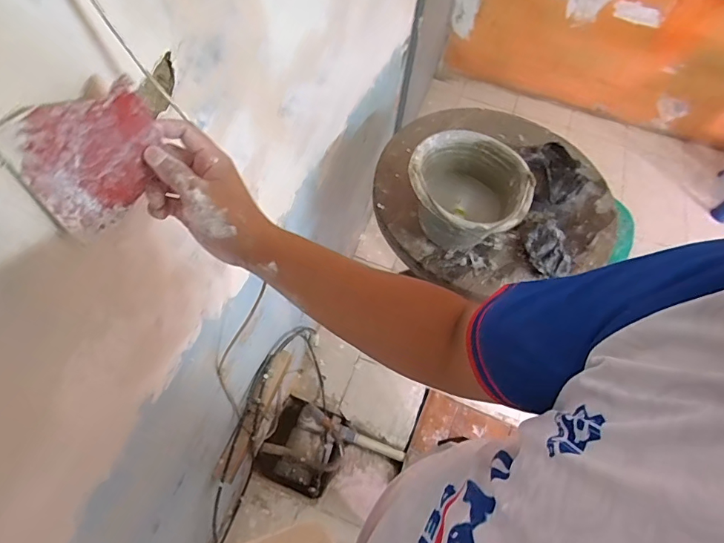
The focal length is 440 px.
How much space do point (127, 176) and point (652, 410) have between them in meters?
0.42

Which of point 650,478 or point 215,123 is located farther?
point 215,123

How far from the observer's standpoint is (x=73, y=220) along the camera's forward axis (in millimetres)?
372

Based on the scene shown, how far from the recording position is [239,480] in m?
1.35

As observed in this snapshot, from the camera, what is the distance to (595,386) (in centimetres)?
25.2

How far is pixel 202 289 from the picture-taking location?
69.1cm

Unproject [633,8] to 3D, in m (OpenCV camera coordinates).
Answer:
(1.296, -1.254, 2.099)

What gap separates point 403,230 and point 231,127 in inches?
20.67

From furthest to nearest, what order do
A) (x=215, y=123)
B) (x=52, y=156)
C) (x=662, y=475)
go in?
(x=215, y=123), (x=52, y=156), (x=662, y=475)

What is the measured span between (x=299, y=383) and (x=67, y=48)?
1332 mm

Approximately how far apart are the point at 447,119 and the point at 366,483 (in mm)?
1152

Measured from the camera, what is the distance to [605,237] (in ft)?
3.46

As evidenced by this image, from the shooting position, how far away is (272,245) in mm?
410

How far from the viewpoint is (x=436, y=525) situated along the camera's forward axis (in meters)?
0.37

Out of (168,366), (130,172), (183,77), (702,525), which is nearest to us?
(702,525)

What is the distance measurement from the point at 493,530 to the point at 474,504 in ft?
0.16

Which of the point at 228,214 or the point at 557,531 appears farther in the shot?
the point at 228,214

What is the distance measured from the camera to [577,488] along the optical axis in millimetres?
229

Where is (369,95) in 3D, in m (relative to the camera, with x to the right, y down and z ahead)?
(0.023, -0.517, 1.293)

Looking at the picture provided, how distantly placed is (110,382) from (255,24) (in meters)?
0.48

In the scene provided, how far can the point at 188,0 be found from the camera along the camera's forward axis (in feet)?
1.40

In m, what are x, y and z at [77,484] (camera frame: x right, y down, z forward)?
(-0.375, 0.281, 0.580)

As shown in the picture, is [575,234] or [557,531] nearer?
[557,531]
